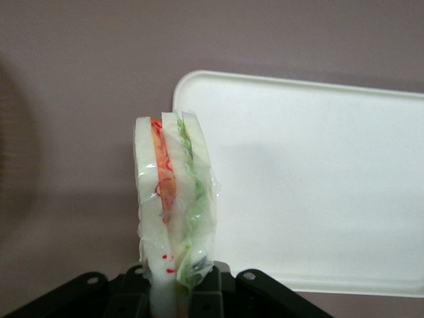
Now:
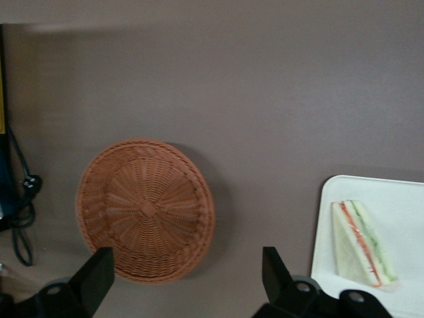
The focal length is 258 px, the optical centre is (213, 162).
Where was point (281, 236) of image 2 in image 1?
[120, 181]
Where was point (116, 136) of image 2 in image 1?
out of view
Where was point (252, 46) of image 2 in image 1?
out of view
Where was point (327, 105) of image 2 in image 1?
out of view
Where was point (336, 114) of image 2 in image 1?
out of view
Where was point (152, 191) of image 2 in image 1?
out of view
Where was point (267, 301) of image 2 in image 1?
on the gripper
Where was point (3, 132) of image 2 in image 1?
out of view
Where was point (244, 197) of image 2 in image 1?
[56, 118]
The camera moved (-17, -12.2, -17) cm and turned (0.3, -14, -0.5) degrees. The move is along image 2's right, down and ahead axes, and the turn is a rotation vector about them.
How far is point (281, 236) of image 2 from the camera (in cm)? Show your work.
Match in image 1: (120, 181)
Lens distortion: small
Corrected for the turn = (120, 181) rotated by (-0.3, 14, 0.5) degrees = (187, 181)
Parallax in x = 187 - 281 = -94 px
Pixels from centre = 187 - 213 = -26 px
Depth = (focal length * move right - pixels from centre * move ahead) / parallax = (258 * (-17) - (-26) * (-17)) / (-94) = (-4386 - 442) / (-94) = -4828 / (-94) = 51.4 cm
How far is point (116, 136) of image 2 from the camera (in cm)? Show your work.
Match in image 1: out of view, so can't triangulate
Estimated depth ~ 55.8 cm
